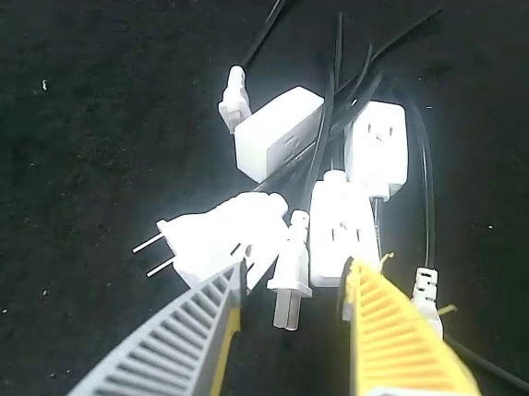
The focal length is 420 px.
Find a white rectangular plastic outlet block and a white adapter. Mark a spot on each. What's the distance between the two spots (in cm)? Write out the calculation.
White rectangular plastic outlet block: pixel (376, 144), depth ≈ 22.3 cm
White adapter: pixel (283, 126), depth ≈ 20.4 cm
Offset across the image ≈ 4.9 cm
Depth offset = 22.3 − 20.4 = 1.9 cm
Total distance = √(offset across the image² + depth offset²) = √(4.9² + 1.9²) = 5.3 cm
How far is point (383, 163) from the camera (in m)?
0.22
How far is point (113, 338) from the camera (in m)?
0.18
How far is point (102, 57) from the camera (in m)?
0.25
